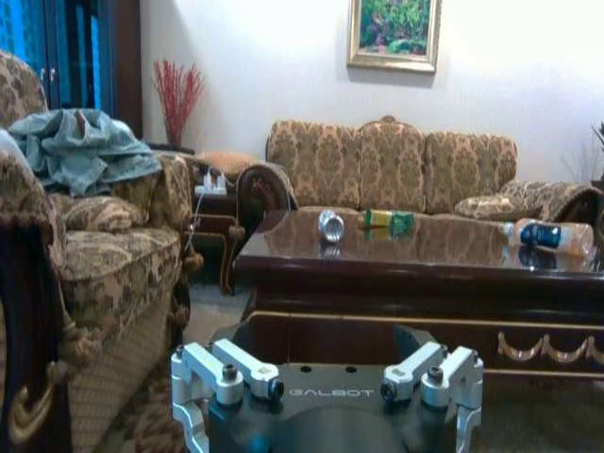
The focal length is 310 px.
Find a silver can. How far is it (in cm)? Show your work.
Position in the image: (330, 224)
Opposite edges: (318, 226), (343, 226)
Apparent size = 343 - 318 = 25 px
Physical size ≈ 6.8 cm
Distance from the camera = focal length · physical size / apparent size = 310 · 6.8 / 25 = 84.3 cm
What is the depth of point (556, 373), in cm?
74.8
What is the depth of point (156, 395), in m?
1.165
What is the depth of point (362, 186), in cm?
248.2
